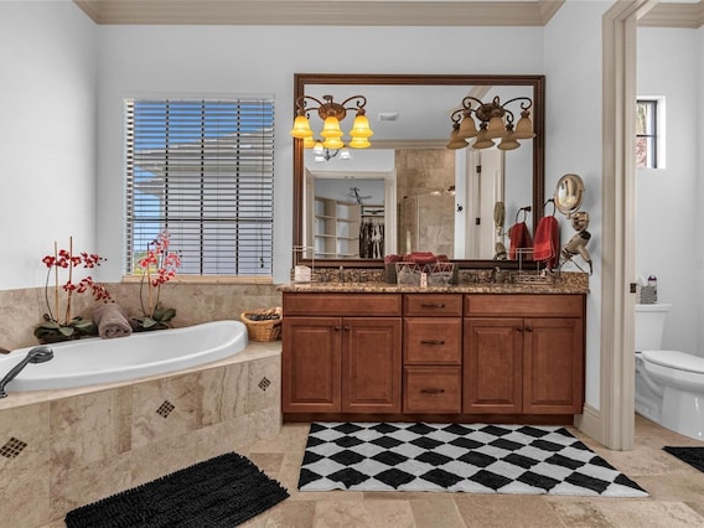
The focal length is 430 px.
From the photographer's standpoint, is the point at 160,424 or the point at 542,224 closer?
the point at 160,424

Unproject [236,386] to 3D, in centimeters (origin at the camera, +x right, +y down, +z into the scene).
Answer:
(-63, 66, 232)

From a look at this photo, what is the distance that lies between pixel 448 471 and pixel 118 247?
265 centimetres

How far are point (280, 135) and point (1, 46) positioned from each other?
1626 mm

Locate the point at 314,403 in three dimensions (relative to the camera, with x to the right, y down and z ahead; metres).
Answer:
(-0.24, 0.86, 2.65)

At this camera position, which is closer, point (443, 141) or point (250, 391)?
point (250, 391)

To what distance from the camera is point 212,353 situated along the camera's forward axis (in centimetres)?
231

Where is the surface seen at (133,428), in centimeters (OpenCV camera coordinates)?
(-100, 75, 193)

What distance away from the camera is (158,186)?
3151 mm

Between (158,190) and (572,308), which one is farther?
(158,190)

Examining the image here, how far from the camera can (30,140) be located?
96.9 inches

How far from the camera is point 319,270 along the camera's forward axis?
3.13 m

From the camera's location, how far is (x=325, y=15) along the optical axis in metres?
3.10

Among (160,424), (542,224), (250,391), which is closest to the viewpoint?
(160,424)

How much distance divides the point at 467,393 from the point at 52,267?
107 inches

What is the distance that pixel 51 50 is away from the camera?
8.63ft

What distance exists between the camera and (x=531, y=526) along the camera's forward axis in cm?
173

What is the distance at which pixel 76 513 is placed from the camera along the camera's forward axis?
1.71 m

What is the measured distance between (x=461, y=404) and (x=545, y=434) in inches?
20.4

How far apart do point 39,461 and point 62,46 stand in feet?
8.25

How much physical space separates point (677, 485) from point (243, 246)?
285 centimetres

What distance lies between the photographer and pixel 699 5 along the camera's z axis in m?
3.17

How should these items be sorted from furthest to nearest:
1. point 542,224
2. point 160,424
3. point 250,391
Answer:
point 542,224
point 250,391
point 160,424
